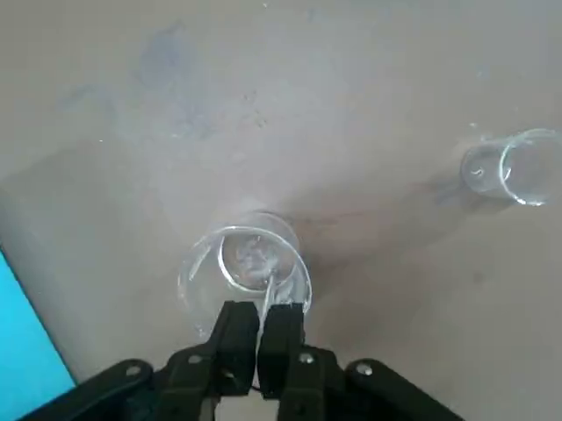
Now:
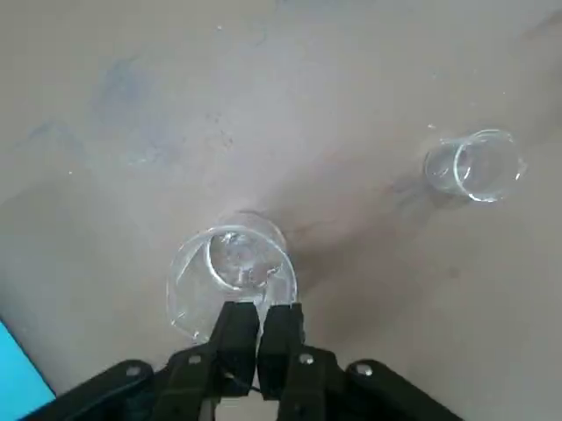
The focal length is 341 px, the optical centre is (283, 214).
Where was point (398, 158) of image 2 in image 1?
[435, 155]
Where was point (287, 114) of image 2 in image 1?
[326, 100]
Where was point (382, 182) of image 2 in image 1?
[416, 179]
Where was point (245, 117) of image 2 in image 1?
[282, 100]
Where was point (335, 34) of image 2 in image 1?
[382, 22]
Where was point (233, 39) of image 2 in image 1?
[278, 18]
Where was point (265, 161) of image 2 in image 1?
[299, 146]
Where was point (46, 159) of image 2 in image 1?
[79, 125]
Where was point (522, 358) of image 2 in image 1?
[546, 376]
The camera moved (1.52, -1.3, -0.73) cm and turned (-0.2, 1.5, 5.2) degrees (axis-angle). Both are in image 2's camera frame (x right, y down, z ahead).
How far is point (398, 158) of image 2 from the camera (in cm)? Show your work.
In image 1: (435, 155)
Lens distortion: small
With the camera's turn undone = (435, 155) rotated by (0.2, -1.5, -5.2) degrees = (419, 141)
Parallax in x = 419 - 398 = 21 px
Pixels from centre = 419 - 283 = 136 px
Depth = (focal length * move right - pixels from centre * move ahead) / parallax = (341 * 1.52 - 136 * (-0.73)) / 21 = (518.32 - (-99.28)) / 21 = 617.6 / 21 = 29.4 cm
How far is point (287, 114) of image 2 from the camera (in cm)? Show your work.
In image 1: (326, 100)
Lens distortion: small
With the camera's turn undone = (326, 100) rotated by (0.2, -1.5, -5.2) degrees = (306, 96)
Parallax in x = 306 - 287 = 19 px
Pixels from centre = 306 - 283 = 23 px
Depth = (focal length * move right - pixels from centre * move ahead) / parallax = (341 * 1.52 - 23 * (-0.73)) / 19 = (518.32 - (-16.79)) / 19 = 535.11 / 19 = 28.2 cm
